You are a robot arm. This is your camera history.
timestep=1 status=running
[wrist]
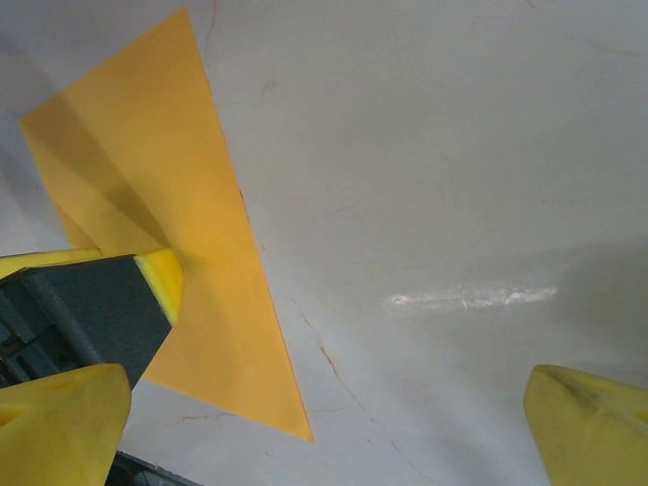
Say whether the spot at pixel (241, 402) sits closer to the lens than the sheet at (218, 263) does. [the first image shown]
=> no
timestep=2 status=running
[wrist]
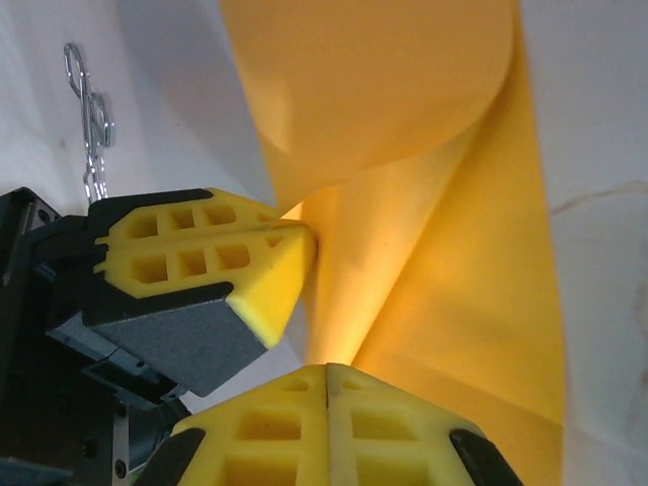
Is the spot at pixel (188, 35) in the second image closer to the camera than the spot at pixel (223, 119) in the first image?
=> no
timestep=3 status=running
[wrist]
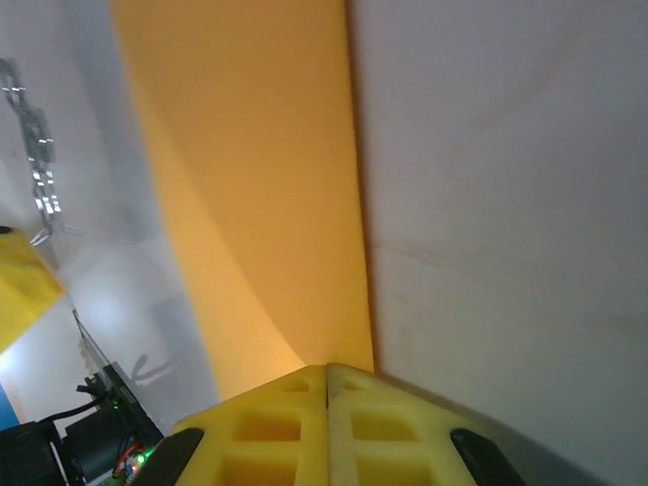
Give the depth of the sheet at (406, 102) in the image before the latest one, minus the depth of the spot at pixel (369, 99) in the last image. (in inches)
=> 1.1 inches
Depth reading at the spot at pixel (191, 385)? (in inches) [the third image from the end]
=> approx. 9.9 inches
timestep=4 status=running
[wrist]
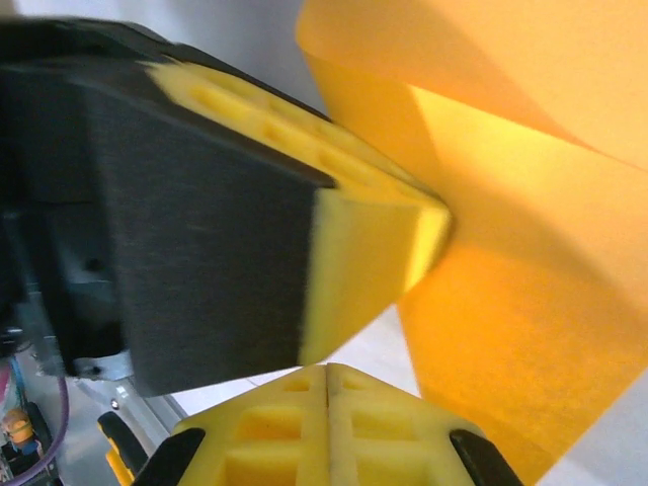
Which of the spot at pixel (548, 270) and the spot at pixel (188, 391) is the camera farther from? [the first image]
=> the spot at pixel (188, 391)
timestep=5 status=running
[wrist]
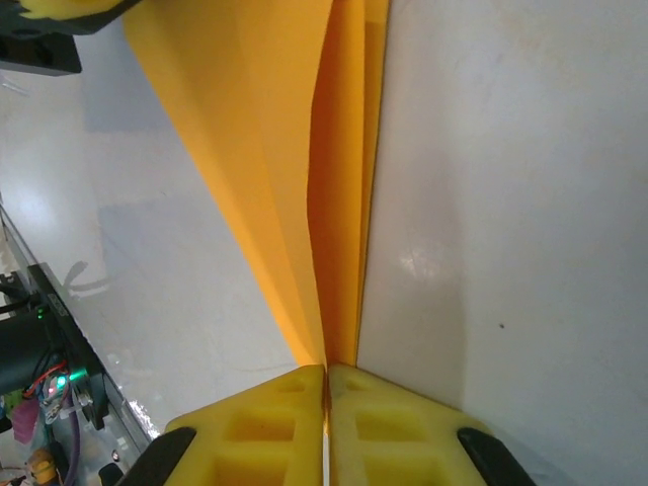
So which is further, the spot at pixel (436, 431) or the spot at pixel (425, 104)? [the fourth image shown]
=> the spot at pixel (425, 104)
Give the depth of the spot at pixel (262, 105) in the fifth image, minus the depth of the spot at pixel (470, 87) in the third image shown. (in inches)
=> 1.3 inches
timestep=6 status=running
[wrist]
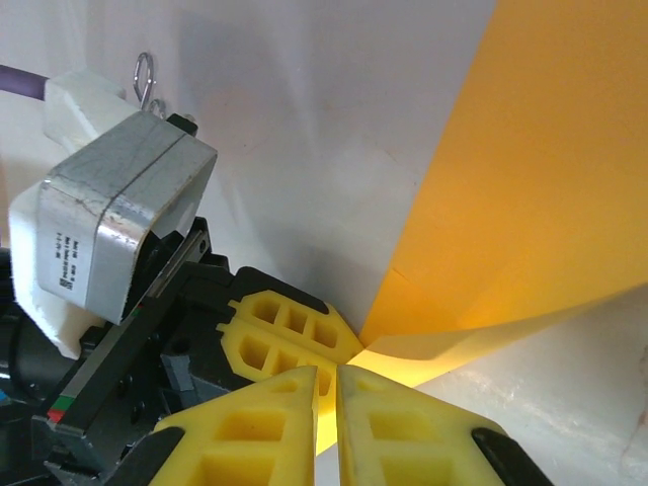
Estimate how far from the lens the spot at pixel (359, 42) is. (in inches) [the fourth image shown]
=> approx. 3.6 inches
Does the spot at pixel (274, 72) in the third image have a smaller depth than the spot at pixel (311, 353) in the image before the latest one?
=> yes
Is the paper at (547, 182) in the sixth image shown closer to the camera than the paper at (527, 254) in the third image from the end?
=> no
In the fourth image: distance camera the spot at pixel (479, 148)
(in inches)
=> approx. 3.1 inches
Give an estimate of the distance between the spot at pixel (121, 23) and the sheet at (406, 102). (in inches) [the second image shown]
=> approx. 9.0 inches
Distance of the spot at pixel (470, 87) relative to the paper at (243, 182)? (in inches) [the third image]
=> approx. 2.3 inches
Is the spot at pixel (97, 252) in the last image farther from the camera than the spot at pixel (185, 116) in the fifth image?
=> no
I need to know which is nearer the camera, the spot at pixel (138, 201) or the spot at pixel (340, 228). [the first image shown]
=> the spot at pixel (340, 228)
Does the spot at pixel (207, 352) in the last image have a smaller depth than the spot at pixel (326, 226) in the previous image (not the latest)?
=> no
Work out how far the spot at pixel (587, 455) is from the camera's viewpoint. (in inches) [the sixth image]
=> approx. 4.0 inches
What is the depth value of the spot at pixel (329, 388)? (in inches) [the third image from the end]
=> approx. 3.1 inches
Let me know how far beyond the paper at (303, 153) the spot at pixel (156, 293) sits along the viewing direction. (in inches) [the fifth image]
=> approx. 3.6 inches
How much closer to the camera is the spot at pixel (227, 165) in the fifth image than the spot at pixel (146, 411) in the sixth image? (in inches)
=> 1.0 inches
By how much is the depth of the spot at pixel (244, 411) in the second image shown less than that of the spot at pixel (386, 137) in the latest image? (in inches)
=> 3.2 inches
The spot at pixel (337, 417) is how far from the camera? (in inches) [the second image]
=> approx. 2.6 inches
